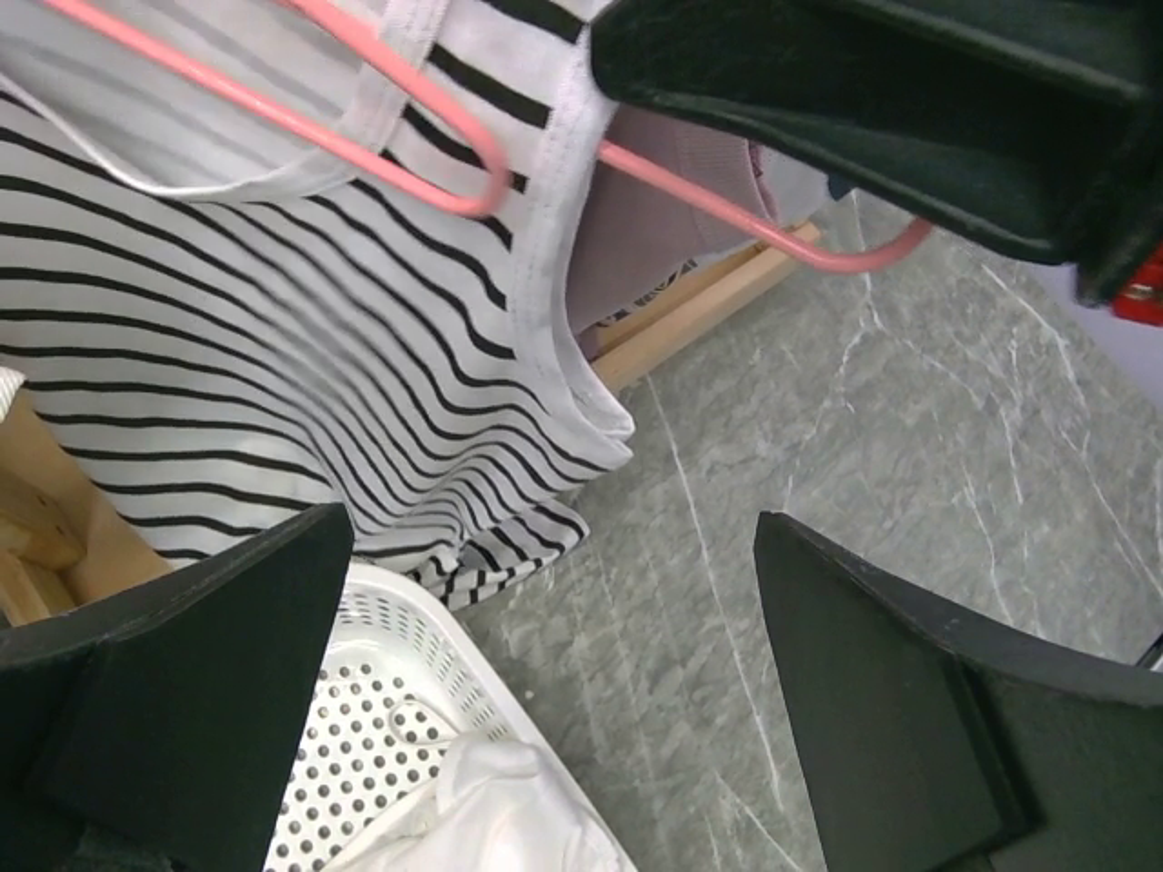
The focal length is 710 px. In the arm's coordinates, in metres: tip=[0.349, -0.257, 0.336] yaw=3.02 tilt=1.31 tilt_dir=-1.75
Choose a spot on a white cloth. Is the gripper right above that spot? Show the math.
White cloth: pixel (498, 812)
Going straight down, the gripper lands at: (477, 659)
Offset right in the image ~ 0.016 m
Offset up in the image ~ -0.070 m
Image right, in the arm's axes = (cos(yaw), sin(yaw)) = (cos(3.02), sin(3.02)) = (-0.993, 0.121)
Image up, in the arm's axes = (-sin(yaw), cos(yaw)) = (-0.121, -0.993)
Move = offset right * image right + offset up * image up = 0.016 * (-0.993, 0.121) + (-0.070) * (-0.121, -0.993) = (-0.007, 0.071) m
New position = tip + move = (0.349, -0.257) + (-0.007, 0.071) = (0.342, -0.186) m
Distance to move = sqrt((-0.007)**2 + 0.071**2) = 0.071 m
Lined up (within 0.02 m)? 0.071 >= 0.02, so no
